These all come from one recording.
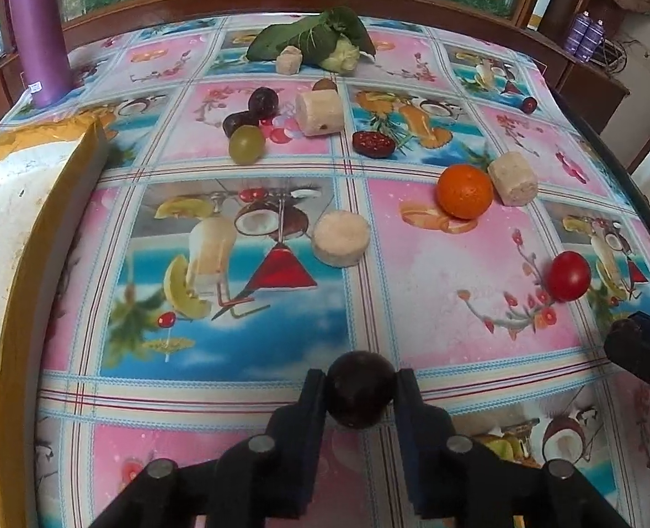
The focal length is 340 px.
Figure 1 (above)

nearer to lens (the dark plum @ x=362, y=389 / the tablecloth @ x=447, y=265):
The dark plum.
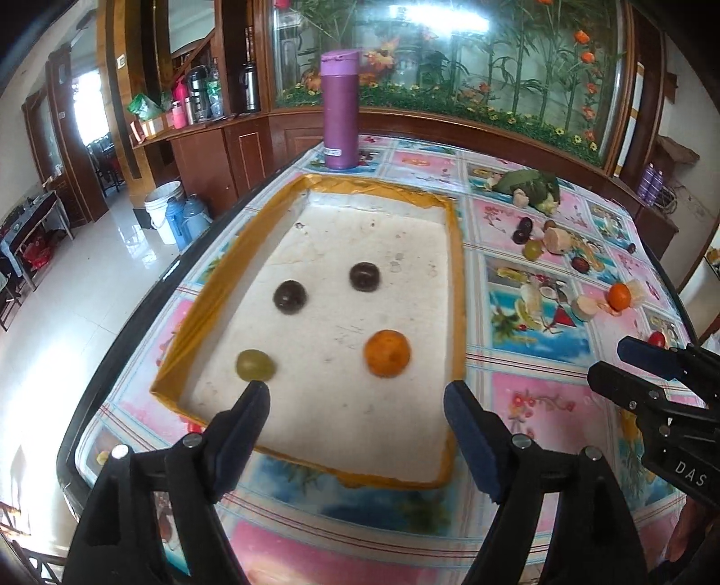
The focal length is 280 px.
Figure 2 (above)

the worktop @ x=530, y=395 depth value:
17.8 cm.
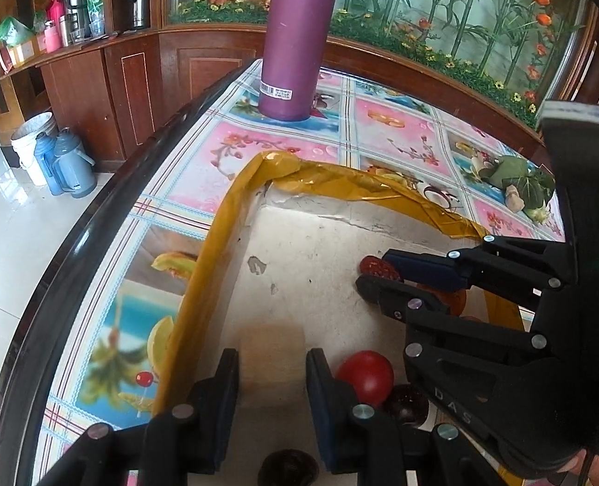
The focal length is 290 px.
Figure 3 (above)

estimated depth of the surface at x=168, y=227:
17.4 cm.
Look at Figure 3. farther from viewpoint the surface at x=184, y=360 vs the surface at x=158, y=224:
The surface at x=158, y=224.
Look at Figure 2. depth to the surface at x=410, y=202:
30.5 cm.
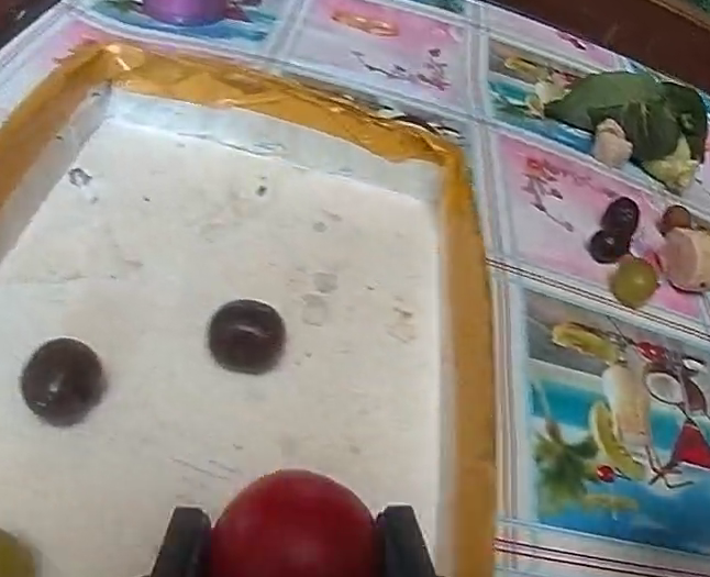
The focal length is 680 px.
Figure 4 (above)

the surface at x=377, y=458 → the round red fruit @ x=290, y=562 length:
13.3 cm.
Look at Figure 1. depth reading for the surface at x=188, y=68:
31.1 cm.
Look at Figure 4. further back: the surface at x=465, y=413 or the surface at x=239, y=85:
The surface at x=239, y=85.
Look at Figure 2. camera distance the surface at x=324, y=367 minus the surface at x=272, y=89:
-82.3 cm.
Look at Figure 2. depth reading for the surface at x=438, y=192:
38.3 cm.
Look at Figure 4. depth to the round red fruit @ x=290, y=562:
9.8 cm.
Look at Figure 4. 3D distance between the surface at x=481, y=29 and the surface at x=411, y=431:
40.8 cm.
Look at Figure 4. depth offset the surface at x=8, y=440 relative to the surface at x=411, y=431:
-5.0 cm.
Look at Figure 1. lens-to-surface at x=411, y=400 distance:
9.1 cm.
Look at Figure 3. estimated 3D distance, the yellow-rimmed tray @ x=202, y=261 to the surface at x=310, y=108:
26.3 cm.
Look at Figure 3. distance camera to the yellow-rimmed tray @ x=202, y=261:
11.0 cm.
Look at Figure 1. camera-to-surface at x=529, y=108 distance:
32.3 cm.
